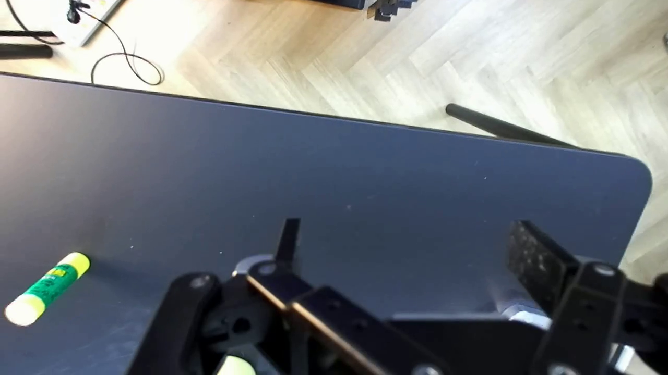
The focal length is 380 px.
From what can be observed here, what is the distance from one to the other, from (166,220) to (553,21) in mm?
1268

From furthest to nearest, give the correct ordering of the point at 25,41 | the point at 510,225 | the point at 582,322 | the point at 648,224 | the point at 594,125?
the point at 648,224 > the point at 594,125 > the point at 25,41 > the point at 510,225 > the point at 582,322

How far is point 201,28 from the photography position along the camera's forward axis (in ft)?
3.751

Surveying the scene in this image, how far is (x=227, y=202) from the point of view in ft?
1.700

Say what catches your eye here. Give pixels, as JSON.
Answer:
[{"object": "mug", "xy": [236, 365]}]

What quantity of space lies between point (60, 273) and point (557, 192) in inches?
26.52

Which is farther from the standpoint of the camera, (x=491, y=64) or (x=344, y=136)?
(x=491, y=64)

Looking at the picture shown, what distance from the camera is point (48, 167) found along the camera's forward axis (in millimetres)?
486

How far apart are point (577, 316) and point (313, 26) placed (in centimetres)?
120.3

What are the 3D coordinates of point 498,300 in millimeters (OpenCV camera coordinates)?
(255, 176, 604)

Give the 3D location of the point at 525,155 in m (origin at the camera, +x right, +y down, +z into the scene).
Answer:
(0.260, -0.047, 0.526)

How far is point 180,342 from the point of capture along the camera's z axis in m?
0.085

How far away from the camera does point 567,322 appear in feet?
0.281

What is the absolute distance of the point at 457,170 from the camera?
0.525m

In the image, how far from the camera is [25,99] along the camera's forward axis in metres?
0.457

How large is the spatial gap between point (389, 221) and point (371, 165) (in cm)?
8.8

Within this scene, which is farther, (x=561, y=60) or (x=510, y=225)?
(x=561, y=60)

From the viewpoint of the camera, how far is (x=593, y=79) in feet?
4.161
